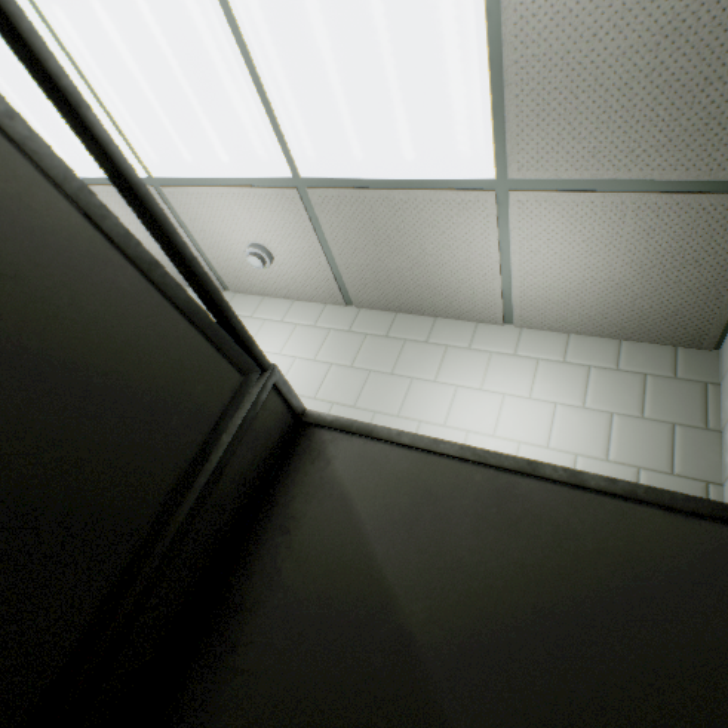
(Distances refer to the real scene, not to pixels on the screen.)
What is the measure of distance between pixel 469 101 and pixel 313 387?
5.40ft

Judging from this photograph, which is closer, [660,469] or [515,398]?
[660,469]

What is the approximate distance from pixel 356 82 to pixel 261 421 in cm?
147

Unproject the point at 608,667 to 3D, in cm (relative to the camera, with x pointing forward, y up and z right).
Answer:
(70, -45, 36)

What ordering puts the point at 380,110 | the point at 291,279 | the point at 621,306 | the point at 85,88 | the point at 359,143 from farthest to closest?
the point at 291,279 > the point at 85,88 > the point at 621,306 > the point at 359,143 > the point at 380,110

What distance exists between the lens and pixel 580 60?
4.76 feet

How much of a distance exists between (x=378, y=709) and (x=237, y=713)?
0.24m

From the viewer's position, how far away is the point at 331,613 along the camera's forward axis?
33.6 inches

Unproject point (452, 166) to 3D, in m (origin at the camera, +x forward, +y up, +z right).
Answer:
(1.94, 0.83, 0.38)

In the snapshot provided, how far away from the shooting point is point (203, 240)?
10.1 feet

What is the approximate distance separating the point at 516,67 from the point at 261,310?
7.15ft

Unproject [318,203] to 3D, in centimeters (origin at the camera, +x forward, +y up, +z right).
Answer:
(241, 82, -23)

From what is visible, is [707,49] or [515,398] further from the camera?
[515,398]

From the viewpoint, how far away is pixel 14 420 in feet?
2.07

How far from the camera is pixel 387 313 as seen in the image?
9.56ft

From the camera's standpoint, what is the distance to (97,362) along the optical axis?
71cm

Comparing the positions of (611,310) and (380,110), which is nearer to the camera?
(380,110)

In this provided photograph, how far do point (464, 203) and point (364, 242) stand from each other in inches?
25.0

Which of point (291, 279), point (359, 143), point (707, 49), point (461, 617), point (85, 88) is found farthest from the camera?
point (291, 279)

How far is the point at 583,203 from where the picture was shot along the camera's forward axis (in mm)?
1843

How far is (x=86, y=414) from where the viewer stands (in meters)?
0.70

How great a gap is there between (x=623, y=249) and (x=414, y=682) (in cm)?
185

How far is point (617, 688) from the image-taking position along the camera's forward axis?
682 millimetres
